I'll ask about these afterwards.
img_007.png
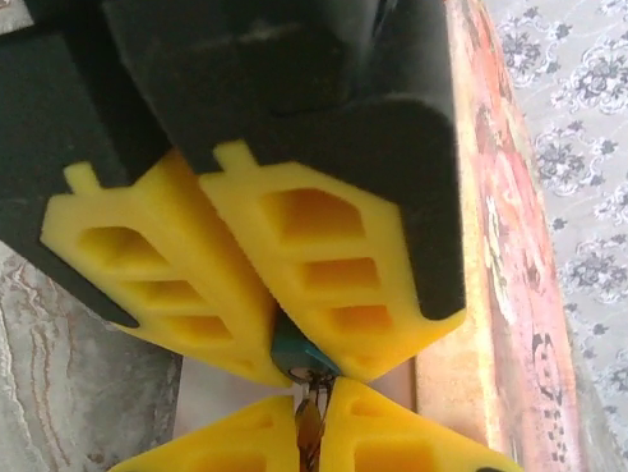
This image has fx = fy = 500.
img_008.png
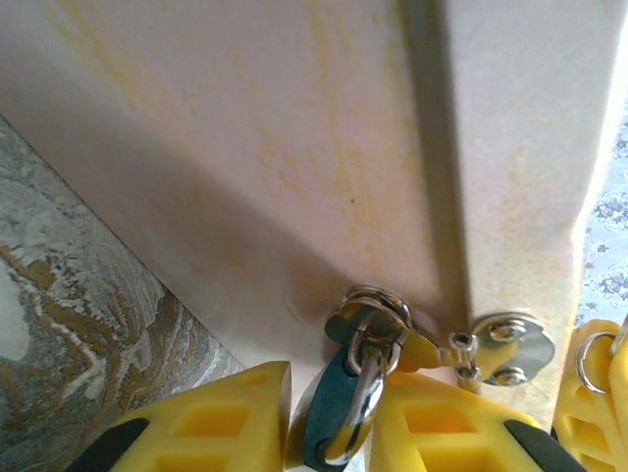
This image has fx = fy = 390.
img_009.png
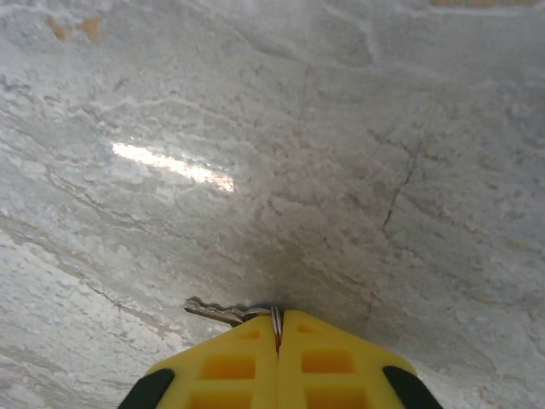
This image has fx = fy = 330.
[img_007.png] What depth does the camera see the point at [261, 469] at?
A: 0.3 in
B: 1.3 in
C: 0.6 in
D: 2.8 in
D

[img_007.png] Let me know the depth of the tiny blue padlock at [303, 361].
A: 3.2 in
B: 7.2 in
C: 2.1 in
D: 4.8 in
A

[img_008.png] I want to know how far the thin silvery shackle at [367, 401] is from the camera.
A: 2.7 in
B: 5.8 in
A

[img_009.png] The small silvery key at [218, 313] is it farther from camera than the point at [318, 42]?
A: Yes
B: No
A

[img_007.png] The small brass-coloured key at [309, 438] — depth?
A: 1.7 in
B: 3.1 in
B

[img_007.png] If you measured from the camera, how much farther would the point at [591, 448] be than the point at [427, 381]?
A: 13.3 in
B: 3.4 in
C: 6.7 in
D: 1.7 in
A

